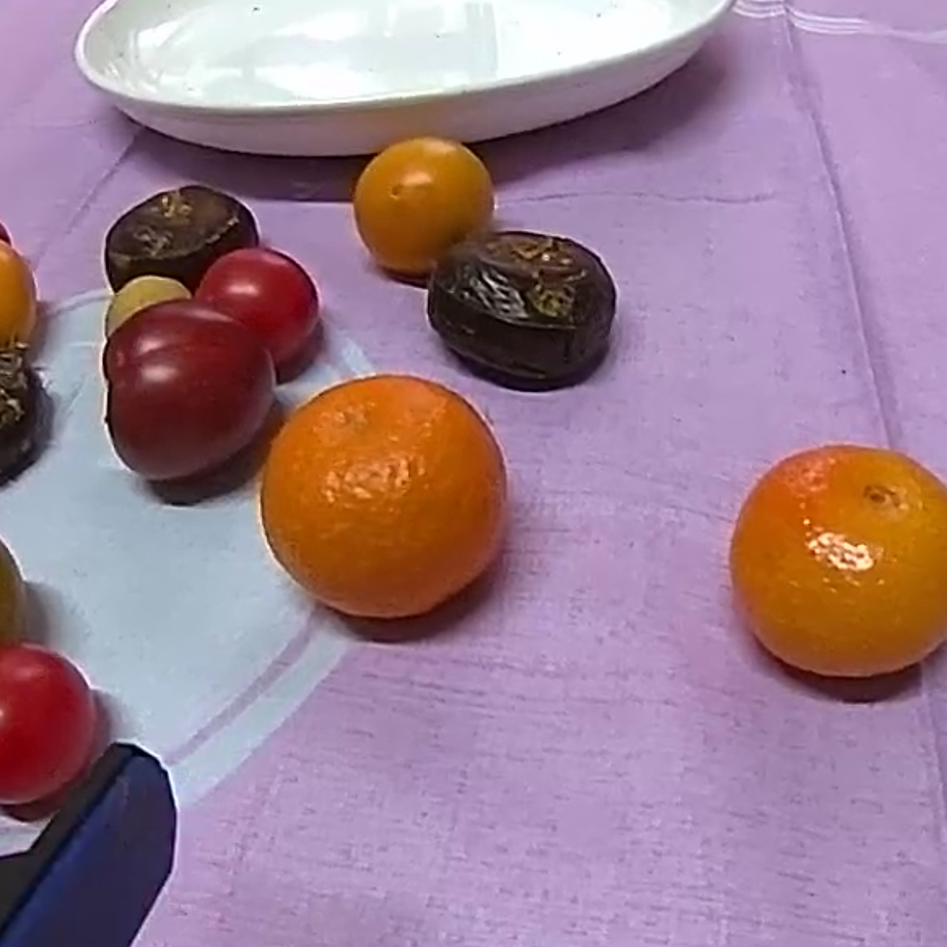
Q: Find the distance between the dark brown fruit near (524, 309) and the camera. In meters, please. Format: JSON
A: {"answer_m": 0.217}
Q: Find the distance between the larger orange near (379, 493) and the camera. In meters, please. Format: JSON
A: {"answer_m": 0.166}
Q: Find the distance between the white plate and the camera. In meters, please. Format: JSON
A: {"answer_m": 0.379}
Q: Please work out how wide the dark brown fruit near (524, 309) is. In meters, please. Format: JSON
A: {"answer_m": 0.042}
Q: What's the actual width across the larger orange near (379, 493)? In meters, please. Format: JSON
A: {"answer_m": 0.044}
